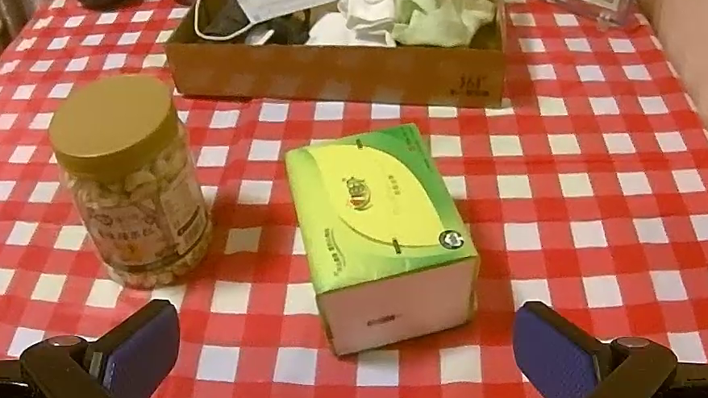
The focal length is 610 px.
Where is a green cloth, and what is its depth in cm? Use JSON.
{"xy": [435, 13], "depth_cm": 53.3}
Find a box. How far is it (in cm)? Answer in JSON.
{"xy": [386, 238], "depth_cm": 35.2}
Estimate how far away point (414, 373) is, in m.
0.37
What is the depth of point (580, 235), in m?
0.44
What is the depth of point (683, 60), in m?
0.58
